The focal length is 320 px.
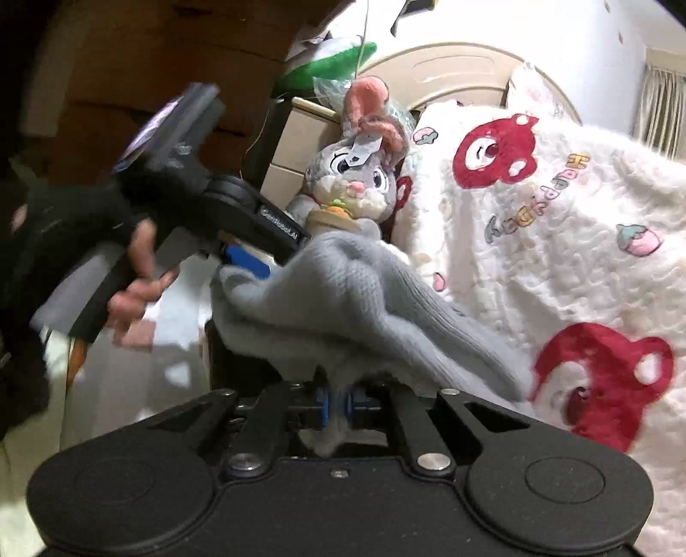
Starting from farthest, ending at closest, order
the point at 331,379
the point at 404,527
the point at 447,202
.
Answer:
the point at 447,202 > the point at 331,379 > the point at 404,527

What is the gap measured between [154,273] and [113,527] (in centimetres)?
17.3

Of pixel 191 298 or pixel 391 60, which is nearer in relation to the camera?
pixel 191 298

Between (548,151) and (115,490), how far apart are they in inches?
20.32

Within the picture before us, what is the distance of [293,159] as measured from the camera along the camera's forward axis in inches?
25.64

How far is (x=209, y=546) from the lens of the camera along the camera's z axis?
0.117 ft

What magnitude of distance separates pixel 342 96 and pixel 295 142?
0.499 feet

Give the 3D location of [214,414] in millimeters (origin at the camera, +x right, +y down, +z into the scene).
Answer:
(-32, 30, 73)

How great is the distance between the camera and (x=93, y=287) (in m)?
0.143

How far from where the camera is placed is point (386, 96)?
0.555 meters

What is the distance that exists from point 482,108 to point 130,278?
574mm

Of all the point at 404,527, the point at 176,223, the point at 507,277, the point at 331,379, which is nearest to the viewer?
the point at 404,527

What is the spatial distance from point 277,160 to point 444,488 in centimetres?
71.6

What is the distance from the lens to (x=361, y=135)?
54.7cm

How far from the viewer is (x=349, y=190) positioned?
523 millimetres

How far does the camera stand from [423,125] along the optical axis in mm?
569

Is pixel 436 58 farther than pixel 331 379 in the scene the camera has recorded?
Yes

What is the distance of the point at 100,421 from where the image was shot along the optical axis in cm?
23.7

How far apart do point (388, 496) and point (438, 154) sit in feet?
2.010

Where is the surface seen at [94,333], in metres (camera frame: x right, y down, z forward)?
(-0.144, 0.021, 0.146)

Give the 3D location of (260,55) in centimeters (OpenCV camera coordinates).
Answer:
(-16.4, -50.4, 50.9)

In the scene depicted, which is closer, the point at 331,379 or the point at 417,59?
the point at 331,379

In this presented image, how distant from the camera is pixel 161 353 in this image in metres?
0.338
